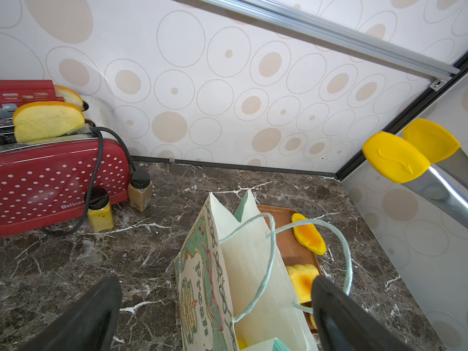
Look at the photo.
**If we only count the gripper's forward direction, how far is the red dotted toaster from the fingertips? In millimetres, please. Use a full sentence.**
Measured along the approach axis, the fingertips are short of the red dotted toaster by 228mm.

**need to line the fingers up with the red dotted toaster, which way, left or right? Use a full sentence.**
To bring the tool in line with the red dotted toaster, nudge it left.

